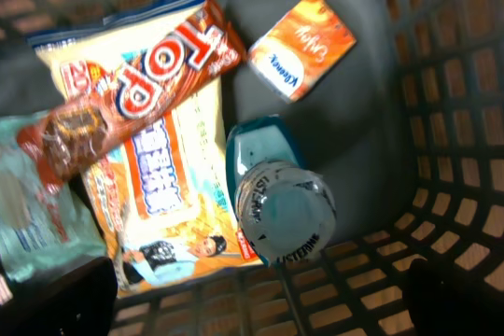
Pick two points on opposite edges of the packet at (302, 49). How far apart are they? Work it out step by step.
Real size ≈ 5.4 cm
Edge pixels: (276, 23), (325, 72)
Size in the image = √((325 − 276)² + (72 − 23)²) = 69 px
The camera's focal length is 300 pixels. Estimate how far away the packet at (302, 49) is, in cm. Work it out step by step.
Distance from the camera = focal length × real size / size in the image = 300 × 5.4 / 69 = 23.5 cm
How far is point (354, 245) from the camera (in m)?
0.261
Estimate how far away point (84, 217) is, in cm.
23.7
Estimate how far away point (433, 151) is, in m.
0.245
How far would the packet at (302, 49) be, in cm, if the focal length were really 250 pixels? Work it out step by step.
Distance from the camera = focal length × real size / size in the image = 250 × 5.4 / 69 = 19.6 cm
